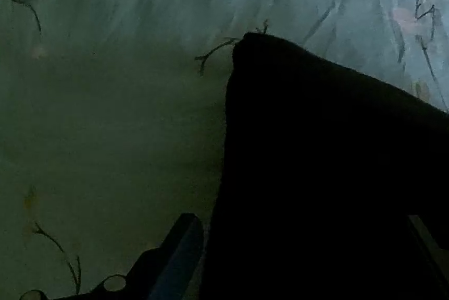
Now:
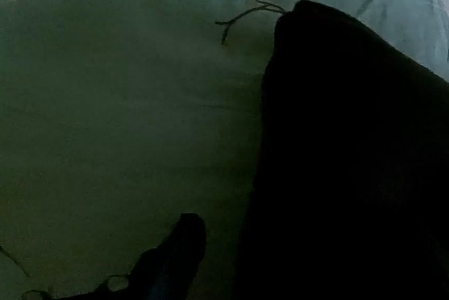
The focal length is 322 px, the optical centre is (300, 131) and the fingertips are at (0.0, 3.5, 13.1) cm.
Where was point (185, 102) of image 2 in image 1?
[175, 118]
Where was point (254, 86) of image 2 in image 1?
[226, 102]
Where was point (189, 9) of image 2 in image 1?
[172, 50]
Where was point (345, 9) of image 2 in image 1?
[292, 36]
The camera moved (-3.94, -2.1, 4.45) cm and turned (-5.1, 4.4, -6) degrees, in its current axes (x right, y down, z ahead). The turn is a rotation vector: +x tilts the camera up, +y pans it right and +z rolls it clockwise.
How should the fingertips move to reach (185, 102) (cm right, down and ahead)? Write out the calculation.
In image 1: (175, 118)
Lens distortion: too large to triangulate
Depth by eye ≈ 14.1 cm
Right of the camera ≈ -5.3 cm
Down from the camera ≈ -1.3 cm
Offset = (right, down, depth) − fingertips = (-5.3, -1.3, 14.1) − (0.0, 3.5, 13.1) = (-5.3, -4.8, 1.0) cm
Would the fingertips close on that exact spot? no
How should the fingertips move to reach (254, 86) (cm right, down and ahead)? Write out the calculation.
In image 1: (226, 102)
Lens distortion: small
Corrected for the turn = (226, 102) rotated by (5.1, -4.4, 6) degrees = (203, 63)
Shift in x = 203 − 254 = -51 px
Pixels from centre = 203 − 300 = -97 px
Depth = (focal length × move right − pixels from centre × move ahead) / shift = (322 × (-3.94) − (-97) × 4.45) / (-51) = (-1268.68 − (-431.65)) / (-51) = -837.03 / (-51) = 16.4 cm
Right of the camera = (x − centre x) × depth / focal length = (254 − 300) × 16.4 / 322 = -2.3 cm
Down from the camera = (y − centre y) × depth / focal length = (86 − 131) × 16.4 / 322 = -2.3 cm
Offset = (right, down, depth) − fingertips = (-2.3, -2.3, 16.4) − (0.0, 3.5, 13.1) = (-2.3, -5.8, 3.3) cm
Would the fingertips close on that exact spot? no
